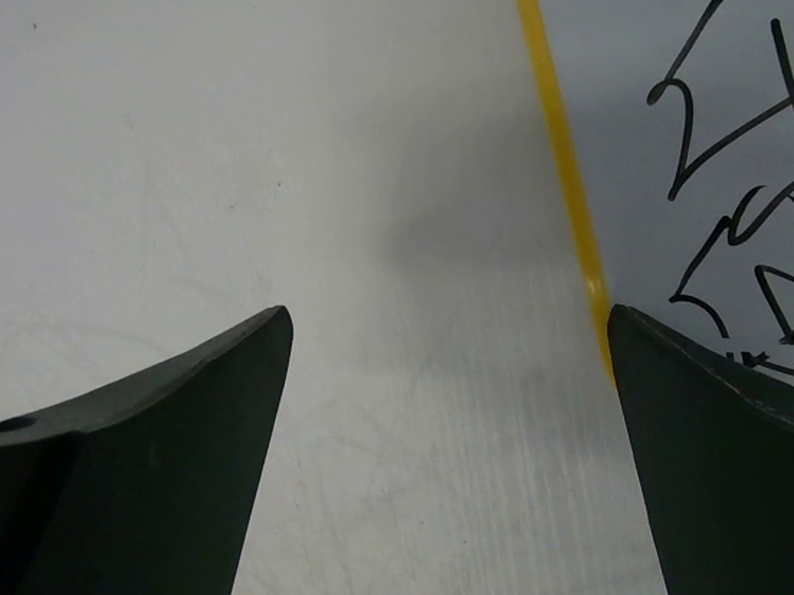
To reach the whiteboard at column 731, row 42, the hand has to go right.
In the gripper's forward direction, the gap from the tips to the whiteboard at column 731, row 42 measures 0.044 m.
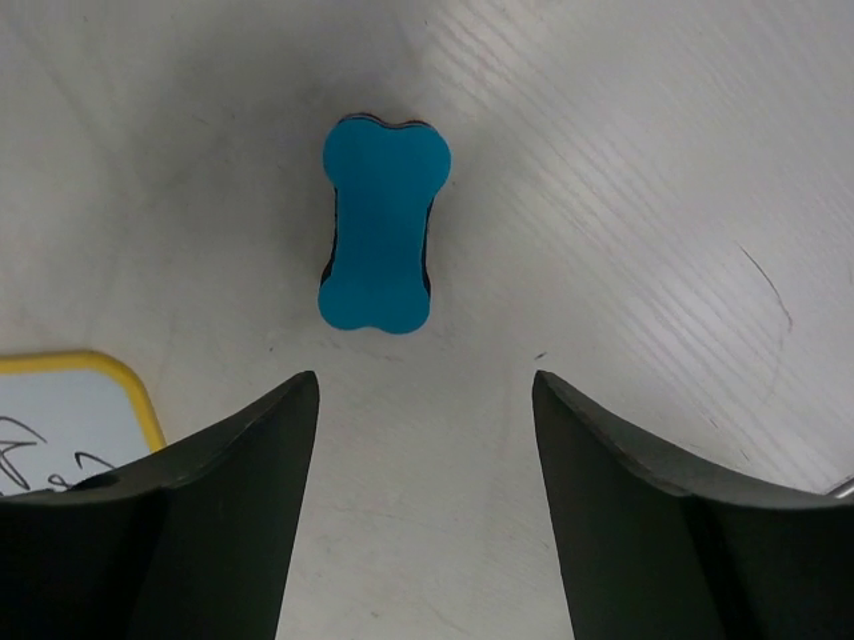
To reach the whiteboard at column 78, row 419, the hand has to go left.
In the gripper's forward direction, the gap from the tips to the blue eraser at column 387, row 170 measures 0.061 m.
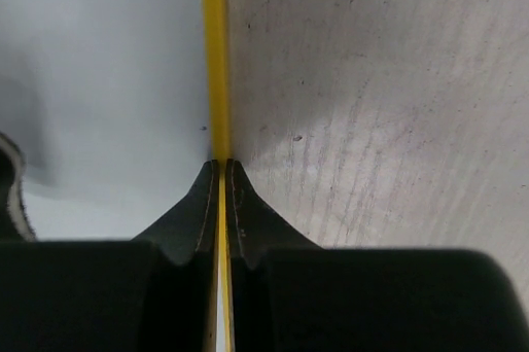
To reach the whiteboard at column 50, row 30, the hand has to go left.
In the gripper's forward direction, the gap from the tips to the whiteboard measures 0.030 m.
